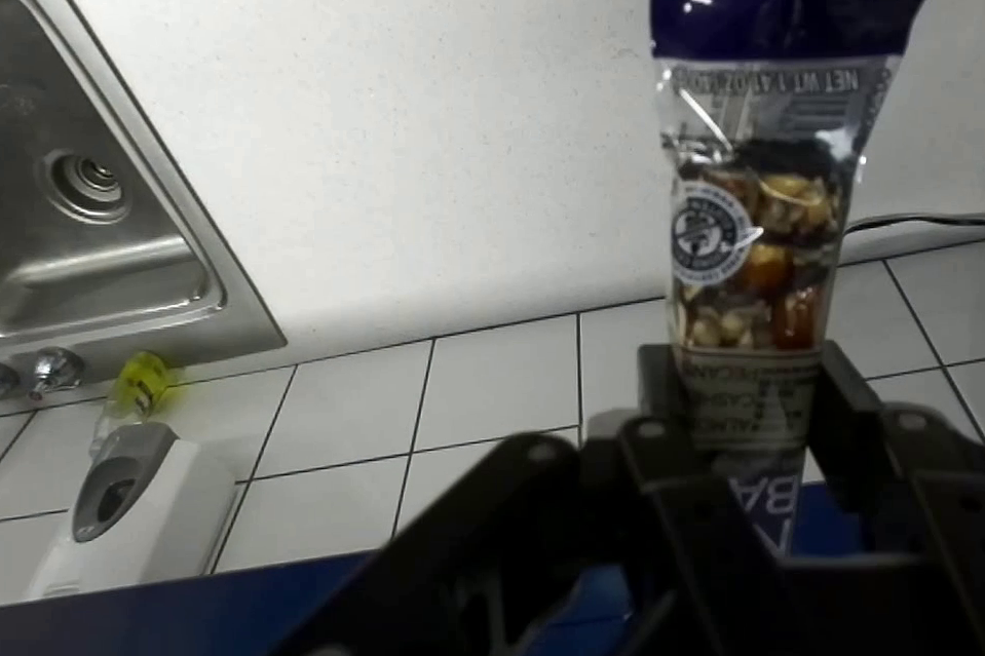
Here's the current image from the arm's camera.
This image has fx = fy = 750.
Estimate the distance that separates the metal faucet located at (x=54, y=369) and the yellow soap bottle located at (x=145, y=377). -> About 12.5 cm
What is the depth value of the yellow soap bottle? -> About 101.4 cm
